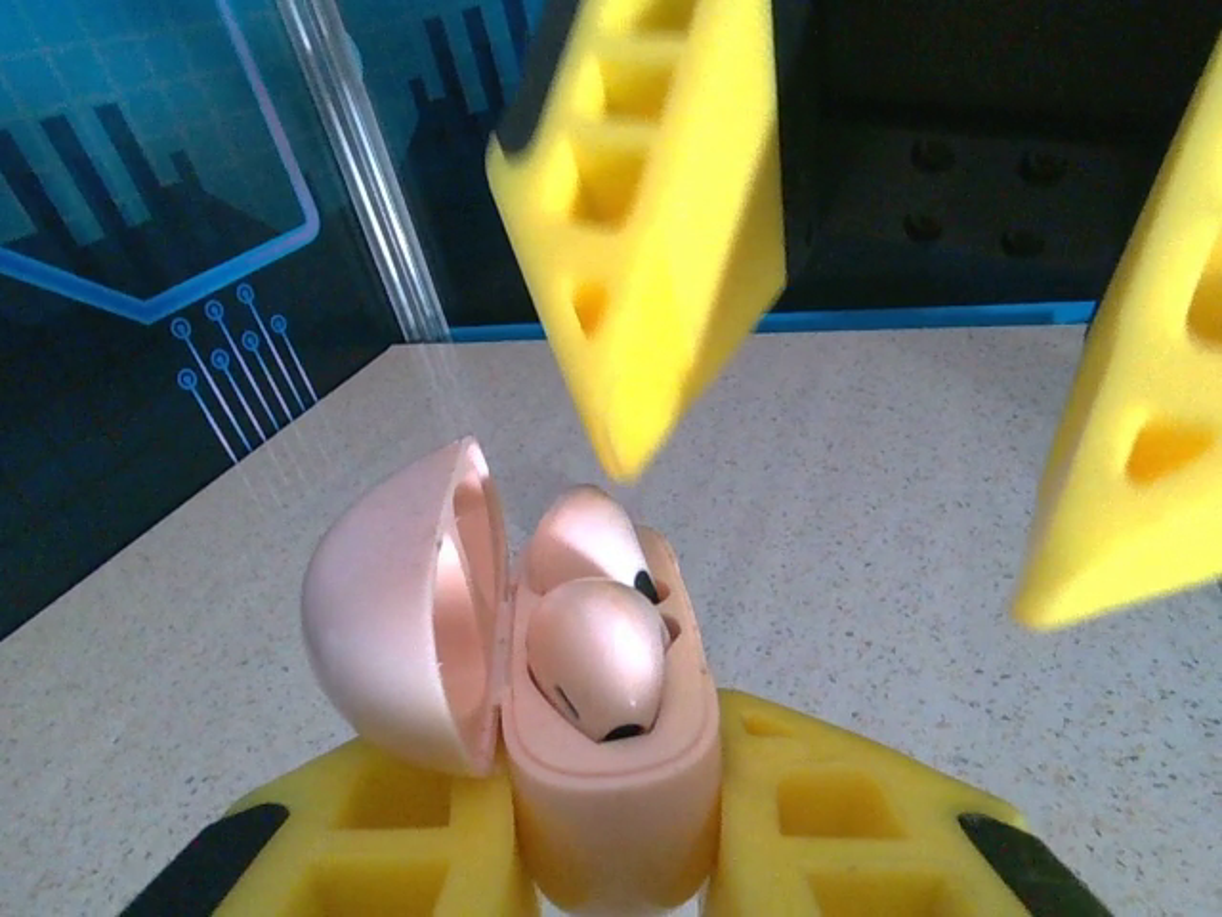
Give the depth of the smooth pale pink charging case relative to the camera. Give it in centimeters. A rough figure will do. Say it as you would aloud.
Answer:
six centimetres
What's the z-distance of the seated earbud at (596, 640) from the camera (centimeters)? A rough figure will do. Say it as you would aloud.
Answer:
six centimetres
